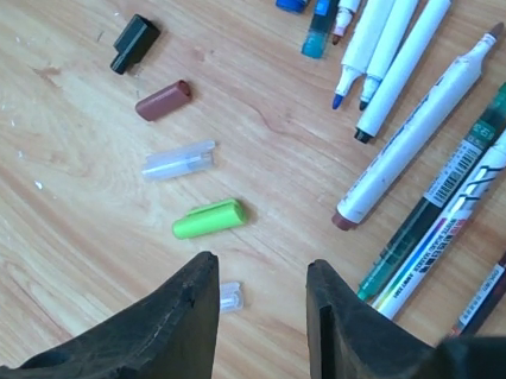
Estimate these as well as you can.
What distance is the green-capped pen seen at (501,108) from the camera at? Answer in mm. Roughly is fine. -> 211
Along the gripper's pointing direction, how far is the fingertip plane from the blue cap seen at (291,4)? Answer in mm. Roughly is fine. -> 148
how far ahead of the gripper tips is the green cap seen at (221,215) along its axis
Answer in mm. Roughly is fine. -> 82
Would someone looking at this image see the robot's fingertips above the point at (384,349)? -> yes
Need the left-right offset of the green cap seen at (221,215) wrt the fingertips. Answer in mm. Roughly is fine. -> left: 25
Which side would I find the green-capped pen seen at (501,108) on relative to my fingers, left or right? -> right
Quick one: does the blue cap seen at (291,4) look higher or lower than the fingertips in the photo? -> higher
